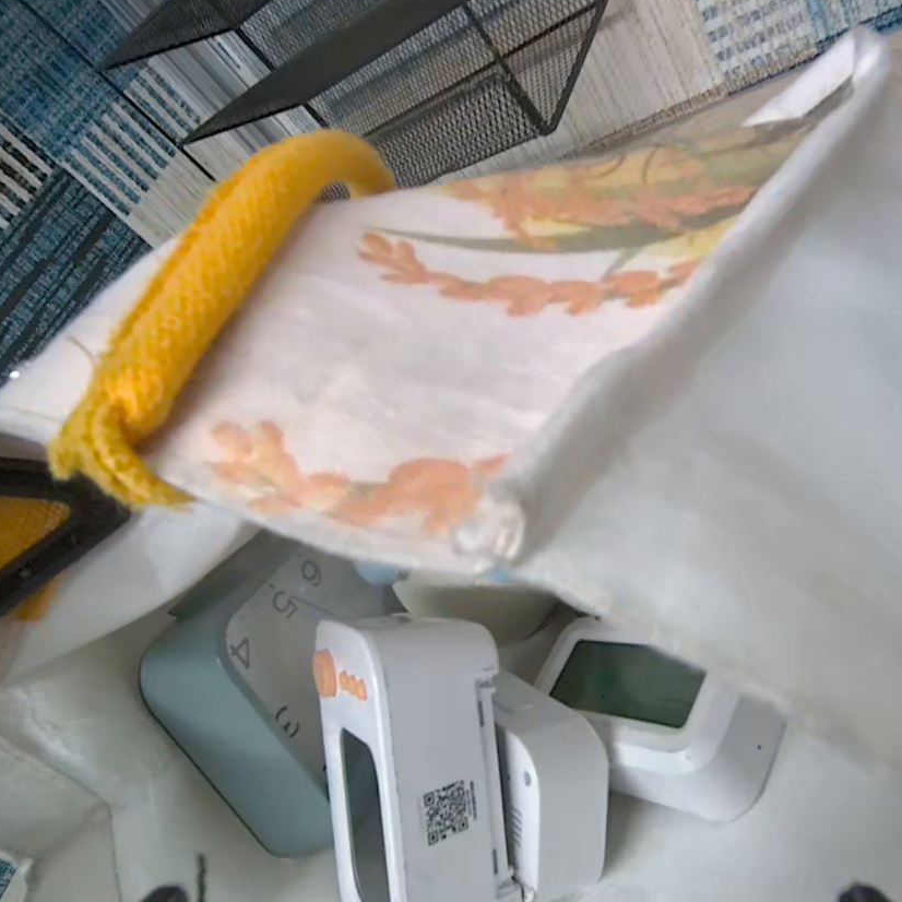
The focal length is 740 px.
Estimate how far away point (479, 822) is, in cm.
22.0
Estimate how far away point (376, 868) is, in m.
0.224
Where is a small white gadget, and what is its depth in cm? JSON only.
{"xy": [689, 733], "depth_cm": 23.0}
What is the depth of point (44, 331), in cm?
63.1
